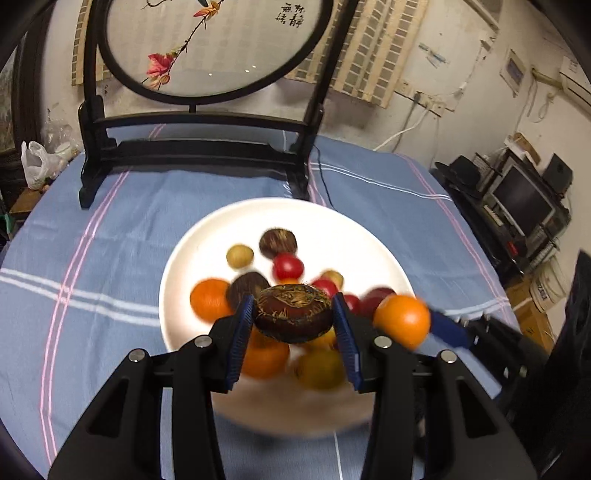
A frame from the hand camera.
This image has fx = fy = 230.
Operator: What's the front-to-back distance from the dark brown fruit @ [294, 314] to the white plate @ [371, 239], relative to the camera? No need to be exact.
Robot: About 7 inches
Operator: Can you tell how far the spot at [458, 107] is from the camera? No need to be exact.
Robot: About 33 inches
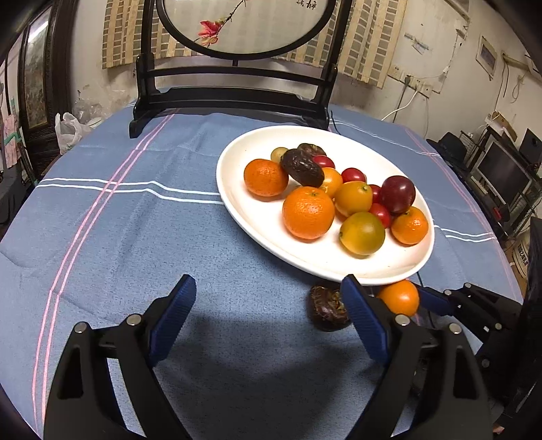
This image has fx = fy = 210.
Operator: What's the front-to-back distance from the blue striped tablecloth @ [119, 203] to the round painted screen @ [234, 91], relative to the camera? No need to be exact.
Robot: About 6 inches
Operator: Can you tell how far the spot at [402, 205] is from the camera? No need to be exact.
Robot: About 7 inches
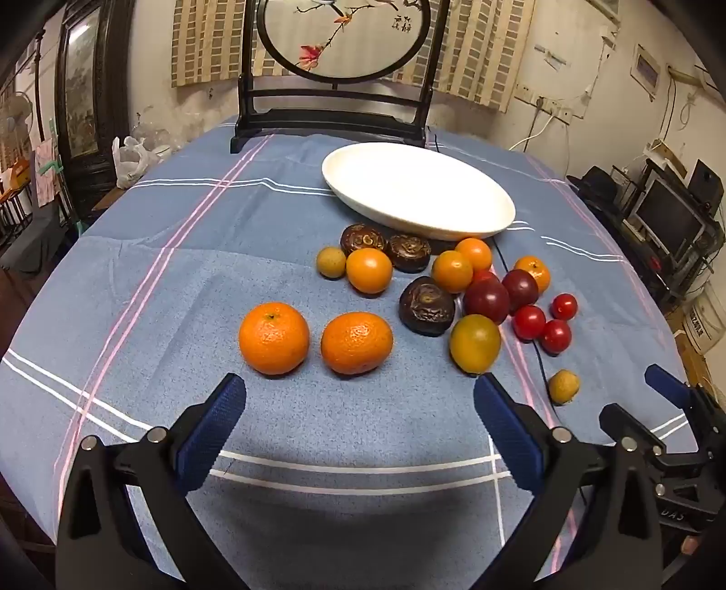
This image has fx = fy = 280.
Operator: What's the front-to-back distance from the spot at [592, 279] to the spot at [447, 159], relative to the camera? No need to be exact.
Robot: About 4 inches
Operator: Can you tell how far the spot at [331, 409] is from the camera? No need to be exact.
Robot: About 6 inches
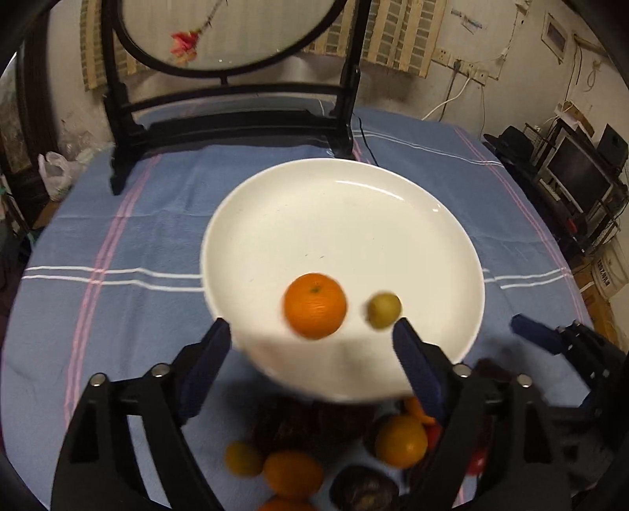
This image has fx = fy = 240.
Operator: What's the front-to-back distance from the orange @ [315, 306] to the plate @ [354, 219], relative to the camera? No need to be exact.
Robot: About 4 inches
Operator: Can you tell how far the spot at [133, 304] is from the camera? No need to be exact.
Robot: About 7 inches
